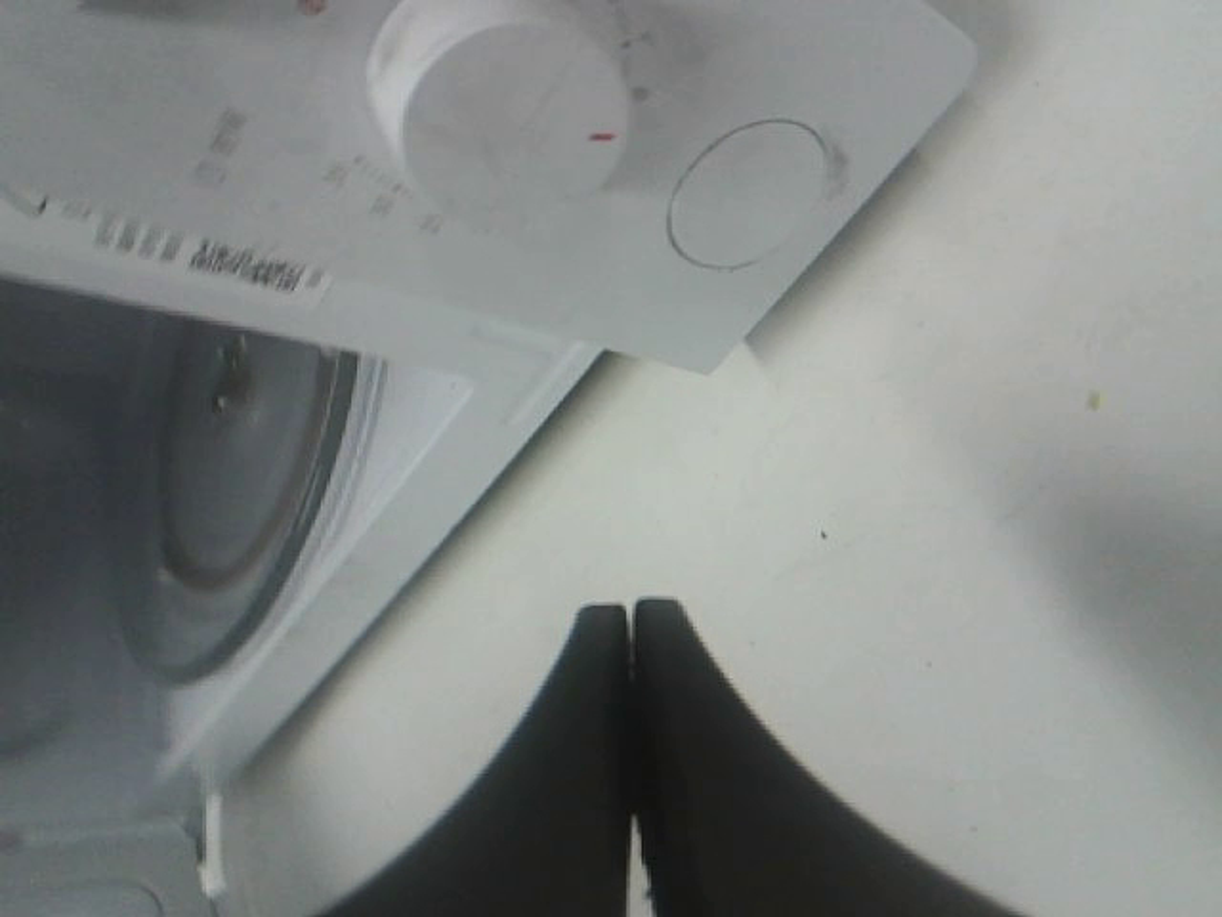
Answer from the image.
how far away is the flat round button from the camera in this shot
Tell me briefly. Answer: Depth: 18.8 centimeters.
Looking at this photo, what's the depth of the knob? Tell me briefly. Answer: Looks like 13.9 centimeters.
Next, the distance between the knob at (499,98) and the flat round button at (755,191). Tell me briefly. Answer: About 6.7 centimeters apart.
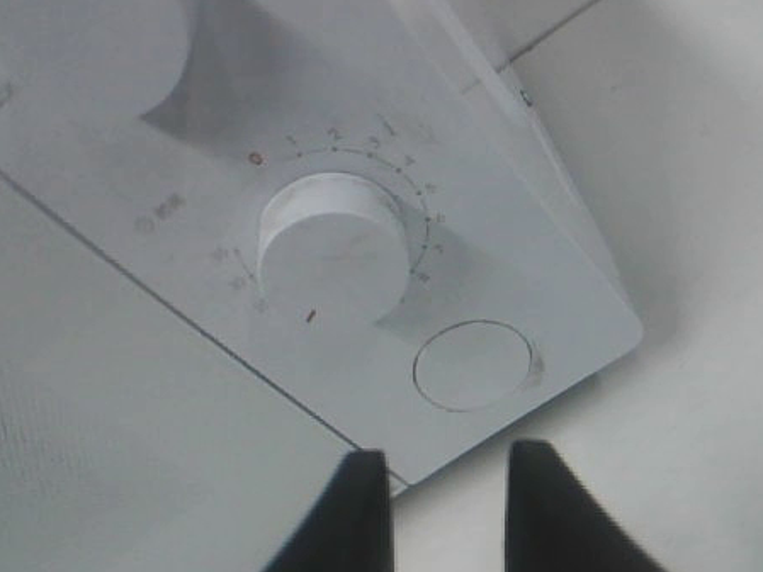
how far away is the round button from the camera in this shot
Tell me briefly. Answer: Depth: 24.7 centimeters.
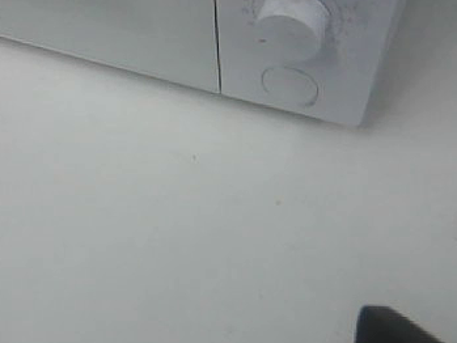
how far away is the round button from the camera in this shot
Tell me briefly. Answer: Depth: 40.3 centimeters.
